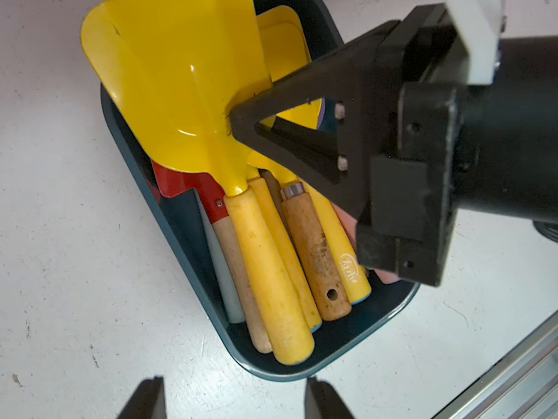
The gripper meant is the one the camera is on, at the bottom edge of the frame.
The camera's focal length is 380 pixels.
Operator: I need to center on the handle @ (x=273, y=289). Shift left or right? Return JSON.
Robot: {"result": "right"}
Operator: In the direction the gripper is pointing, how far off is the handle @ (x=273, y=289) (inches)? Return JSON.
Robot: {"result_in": 4.9}
